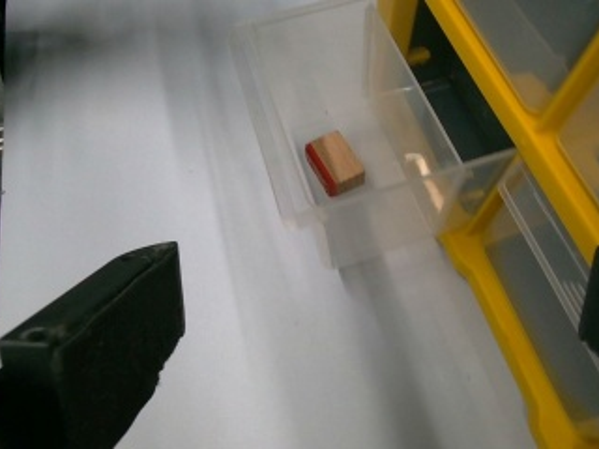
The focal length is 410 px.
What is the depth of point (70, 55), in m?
0.33
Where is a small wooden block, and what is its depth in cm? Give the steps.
Position in the image: (336, 165)
Edges: (322, 136), (348, 190)
Apparent size = sqrt((348 - 322)^2 + (190 - 136)^2) = 60 px
Real size: about 3.8 cm
Distance from the camera = focal length * real size / apparent size = 410 * 3.8 / 60 = 26.0 cm
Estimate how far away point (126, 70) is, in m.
0.33
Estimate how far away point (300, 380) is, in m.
0.23
